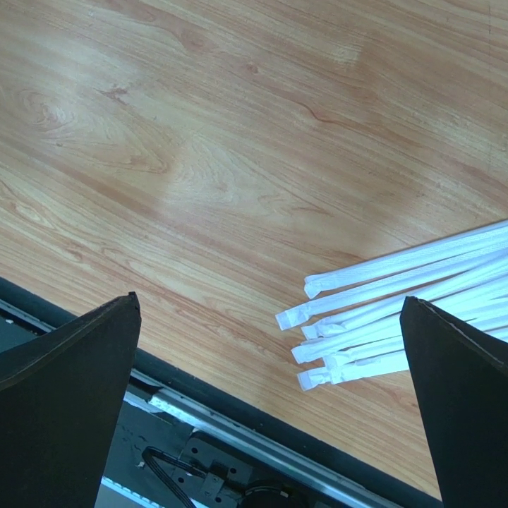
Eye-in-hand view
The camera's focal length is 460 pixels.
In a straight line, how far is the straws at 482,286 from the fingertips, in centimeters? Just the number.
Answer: 23.8
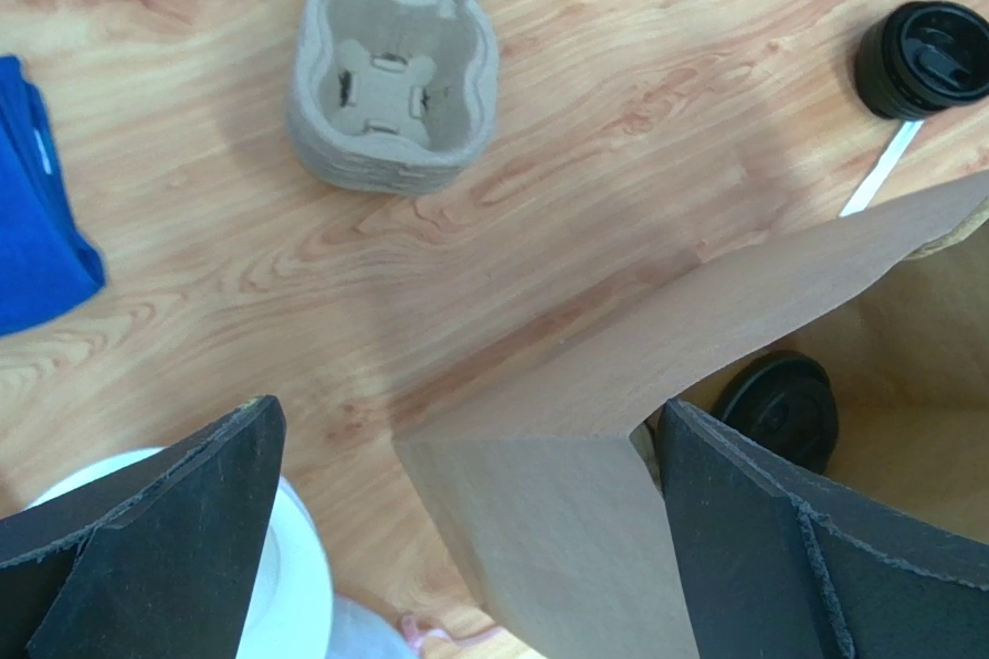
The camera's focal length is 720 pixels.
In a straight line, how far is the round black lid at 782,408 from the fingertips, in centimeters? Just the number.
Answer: 27.6
